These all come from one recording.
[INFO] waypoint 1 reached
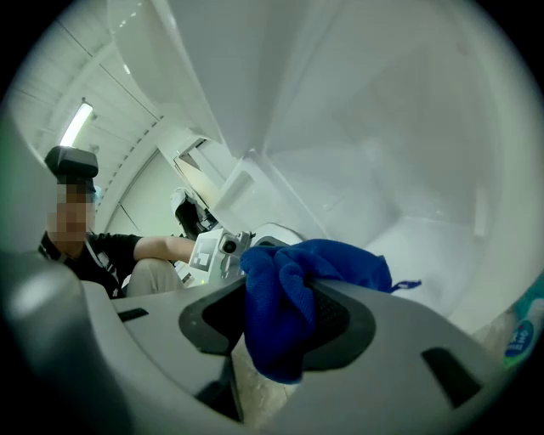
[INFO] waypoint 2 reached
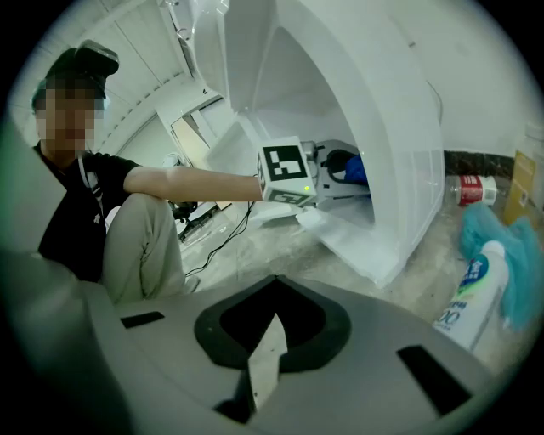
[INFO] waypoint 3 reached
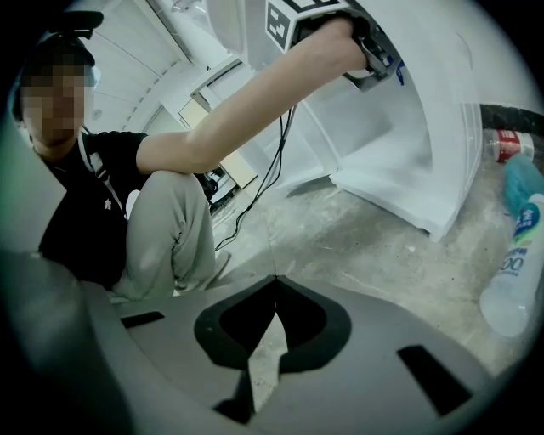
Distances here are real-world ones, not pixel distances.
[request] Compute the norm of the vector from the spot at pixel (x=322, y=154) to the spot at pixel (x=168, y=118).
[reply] Just about 329.6 centimetres.
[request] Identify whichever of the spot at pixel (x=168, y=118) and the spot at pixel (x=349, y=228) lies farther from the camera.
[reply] The spot at pixel (x=168, y=118) lies farther out.
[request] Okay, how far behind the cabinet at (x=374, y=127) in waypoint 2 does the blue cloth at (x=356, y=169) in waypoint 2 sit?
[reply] Looks like 8.8 centimetres.
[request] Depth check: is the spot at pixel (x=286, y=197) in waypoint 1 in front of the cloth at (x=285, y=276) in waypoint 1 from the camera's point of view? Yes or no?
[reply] no
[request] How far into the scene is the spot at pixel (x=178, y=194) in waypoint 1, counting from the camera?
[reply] Close to 166.5 centimetres.
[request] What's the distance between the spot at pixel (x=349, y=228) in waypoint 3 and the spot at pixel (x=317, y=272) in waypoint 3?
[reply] It comes to 11.4 centimetres.
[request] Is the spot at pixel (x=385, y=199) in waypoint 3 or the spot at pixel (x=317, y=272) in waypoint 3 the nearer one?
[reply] The spot at pixel (x=385, y=199) in waypoint 3, it seems.
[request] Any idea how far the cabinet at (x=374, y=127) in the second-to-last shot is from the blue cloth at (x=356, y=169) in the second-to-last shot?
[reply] It comes to 9.6 centimetres.
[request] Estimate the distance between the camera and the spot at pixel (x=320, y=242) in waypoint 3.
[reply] 27.7 centimetres, roughly.
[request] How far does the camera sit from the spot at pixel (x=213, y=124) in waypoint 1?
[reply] 10.6 centimetres.
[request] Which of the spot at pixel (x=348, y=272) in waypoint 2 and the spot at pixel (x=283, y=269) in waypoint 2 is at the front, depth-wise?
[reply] The spot at pixel (x=348, y=272) in waypoint 2 is closer to the camera.
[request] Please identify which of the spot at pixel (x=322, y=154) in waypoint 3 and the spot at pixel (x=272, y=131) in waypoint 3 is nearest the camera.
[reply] The spot at pixel (x=322, y=154) in waypoint 3 is nearer.
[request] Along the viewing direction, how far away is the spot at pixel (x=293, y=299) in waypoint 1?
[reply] That's 8.2 centimetres.
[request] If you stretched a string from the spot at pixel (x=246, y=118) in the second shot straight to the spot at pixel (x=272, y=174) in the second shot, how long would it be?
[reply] Estimated: 25.2 centimetres.
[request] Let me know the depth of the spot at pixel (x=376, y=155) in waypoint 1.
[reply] 19.2 centimetres or so.
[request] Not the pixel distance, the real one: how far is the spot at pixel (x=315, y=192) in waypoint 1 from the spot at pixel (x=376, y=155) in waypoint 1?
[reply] They're about 14.3 centimetres apart.
